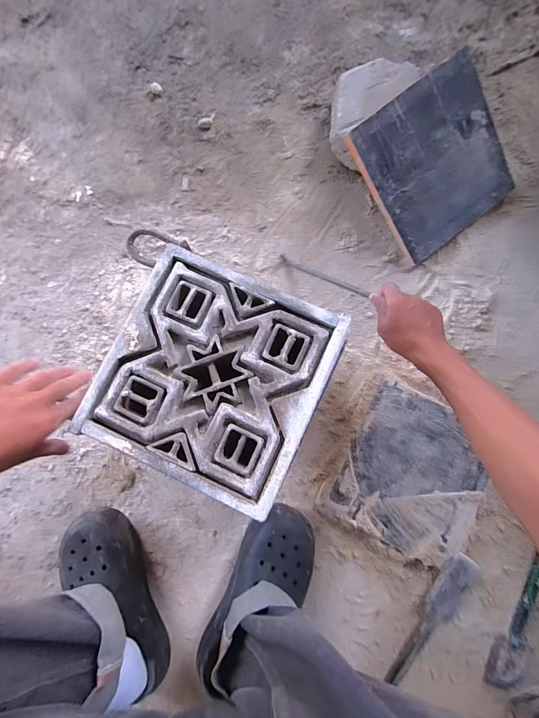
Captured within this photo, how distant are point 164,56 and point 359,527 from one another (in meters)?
0.962

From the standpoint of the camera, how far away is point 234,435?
34.5 cm

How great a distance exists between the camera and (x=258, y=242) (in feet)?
2.010

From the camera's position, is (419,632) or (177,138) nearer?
(419,632)

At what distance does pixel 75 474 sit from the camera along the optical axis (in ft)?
1.868

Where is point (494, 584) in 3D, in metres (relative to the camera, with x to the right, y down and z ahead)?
(0.382, 0.383, 0.555)

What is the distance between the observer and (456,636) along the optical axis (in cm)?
54.4

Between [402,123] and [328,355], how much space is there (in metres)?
0.451

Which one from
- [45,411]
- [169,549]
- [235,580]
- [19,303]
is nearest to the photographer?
[45,411]

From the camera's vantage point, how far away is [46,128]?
628 millimetres

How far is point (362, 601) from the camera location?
0.544 metres

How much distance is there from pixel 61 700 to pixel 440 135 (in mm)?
937

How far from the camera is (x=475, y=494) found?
1.819 feet

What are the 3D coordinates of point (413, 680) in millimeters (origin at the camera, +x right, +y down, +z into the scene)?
(233, 520, 527)

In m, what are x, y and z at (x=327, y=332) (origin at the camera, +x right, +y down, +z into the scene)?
(0.064, -0.029, 0.358)

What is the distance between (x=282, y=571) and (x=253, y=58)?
36.47 inches

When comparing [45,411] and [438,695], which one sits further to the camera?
[438,695]

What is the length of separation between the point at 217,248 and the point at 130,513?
49.3 cm

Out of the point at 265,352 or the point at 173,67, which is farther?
the point at 173,67

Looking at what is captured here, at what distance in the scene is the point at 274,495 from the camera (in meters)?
0.330

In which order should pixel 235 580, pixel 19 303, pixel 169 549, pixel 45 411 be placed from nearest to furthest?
pixel 45 411, pixel 235 580, pixel 169 549, pixel 19 303

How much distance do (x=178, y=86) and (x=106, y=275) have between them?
1.325 ft

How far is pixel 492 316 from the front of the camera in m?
0.599
